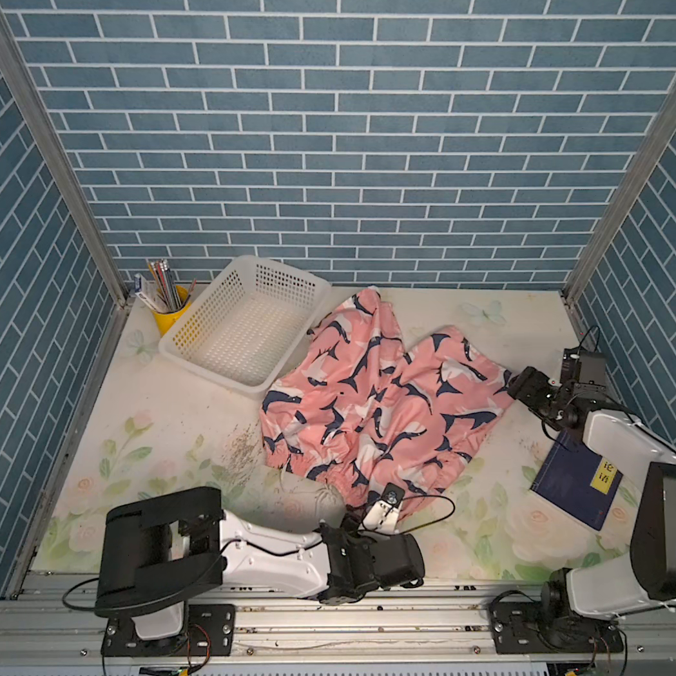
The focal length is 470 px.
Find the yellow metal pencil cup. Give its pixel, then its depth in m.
(164, 320), 1.064 m
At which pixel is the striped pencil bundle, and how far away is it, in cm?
(171, 298), 106.9 cm
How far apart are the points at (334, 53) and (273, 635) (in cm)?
97.8
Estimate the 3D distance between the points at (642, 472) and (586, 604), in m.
0.22
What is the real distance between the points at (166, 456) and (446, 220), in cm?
79.4
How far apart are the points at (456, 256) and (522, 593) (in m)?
0.73
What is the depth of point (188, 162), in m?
0.99
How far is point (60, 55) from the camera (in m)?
0.83
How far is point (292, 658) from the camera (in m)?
0.73
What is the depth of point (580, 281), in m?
1.24
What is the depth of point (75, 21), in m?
0.79
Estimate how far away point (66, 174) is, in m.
0.98
